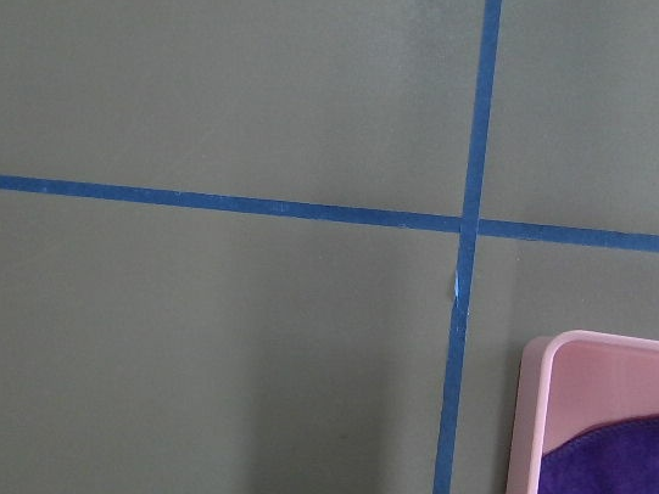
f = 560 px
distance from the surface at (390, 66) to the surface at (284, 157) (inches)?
approximately 4 in
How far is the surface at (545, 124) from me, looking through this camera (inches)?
approximately 14 in
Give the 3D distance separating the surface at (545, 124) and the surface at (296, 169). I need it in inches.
approximately 6 in
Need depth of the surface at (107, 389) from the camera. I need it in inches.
approximately 15 in
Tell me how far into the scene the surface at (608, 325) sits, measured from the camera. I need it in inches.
approximately 13 in
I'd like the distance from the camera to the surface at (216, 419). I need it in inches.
approximately 14 in
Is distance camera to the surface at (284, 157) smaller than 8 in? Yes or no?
no
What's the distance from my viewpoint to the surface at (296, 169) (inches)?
approximately 15 in
